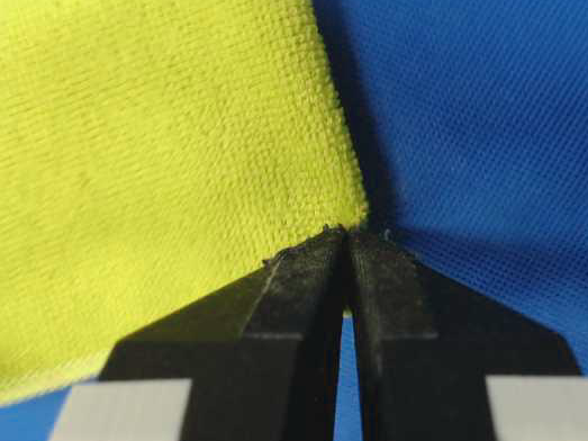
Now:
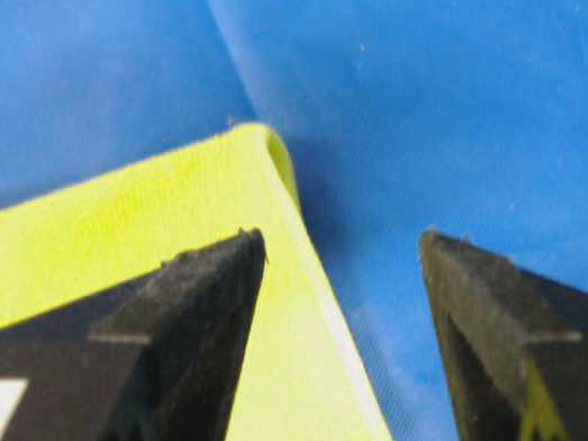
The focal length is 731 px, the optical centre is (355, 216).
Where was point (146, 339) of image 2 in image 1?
on the gripper
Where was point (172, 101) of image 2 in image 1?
out of view
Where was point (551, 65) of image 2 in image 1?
out of view
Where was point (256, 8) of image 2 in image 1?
out of view
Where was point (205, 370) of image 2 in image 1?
on the gripper
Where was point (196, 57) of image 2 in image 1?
out of view
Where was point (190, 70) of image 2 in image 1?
out of view
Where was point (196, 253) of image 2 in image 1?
on the gripper
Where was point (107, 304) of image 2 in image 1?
on the gripper
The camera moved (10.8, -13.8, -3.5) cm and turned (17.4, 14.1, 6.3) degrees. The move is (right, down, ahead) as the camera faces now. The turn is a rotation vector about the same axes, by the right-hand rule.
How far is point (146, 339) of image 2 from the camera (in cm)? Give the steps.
Same point in image 1: it moves with the camera, so can't triangulate
Estimated depth ≈ 9.2 cm
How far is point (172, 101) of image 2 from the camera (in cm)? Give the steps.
Same point in image 1: out of view, so can't triangulate
Estimated depth ≈ 26.8 cm
